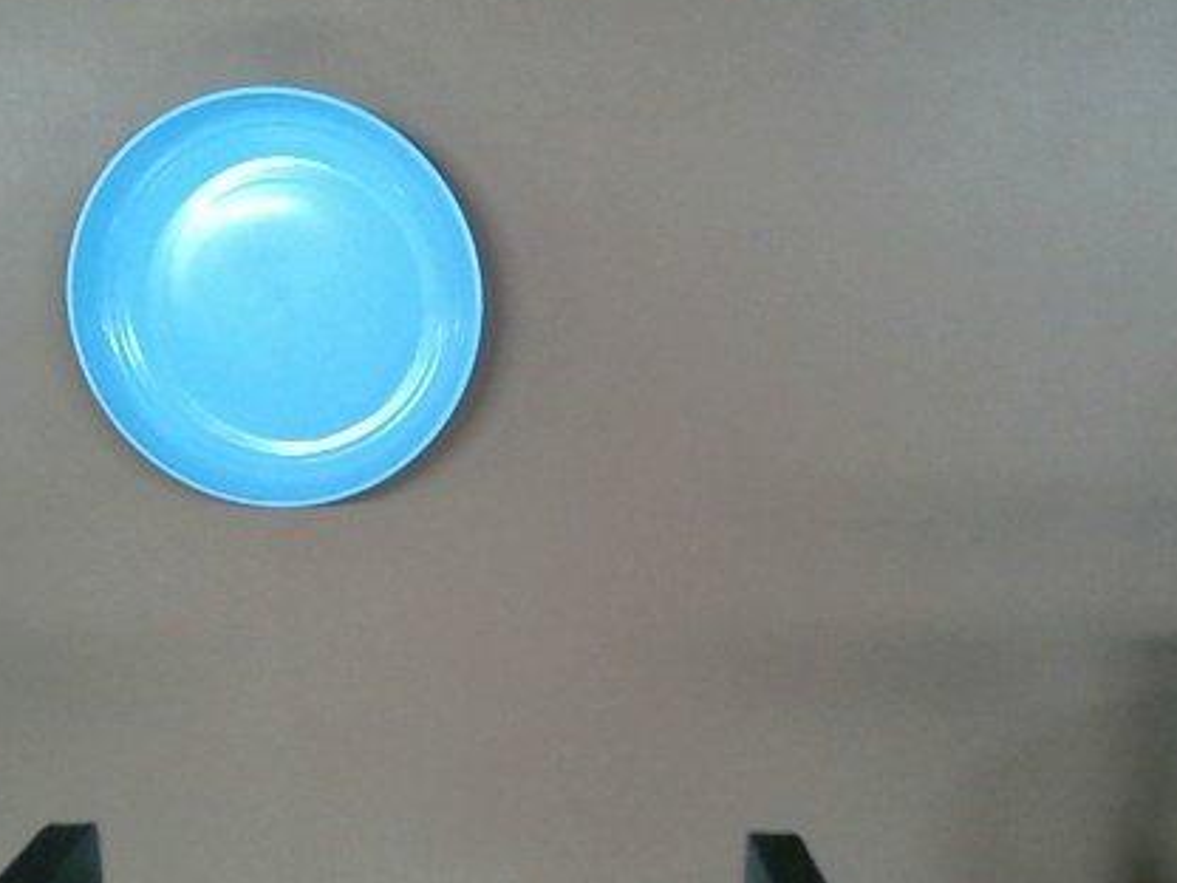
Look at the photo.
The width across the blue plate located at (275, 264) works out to 201 mm.
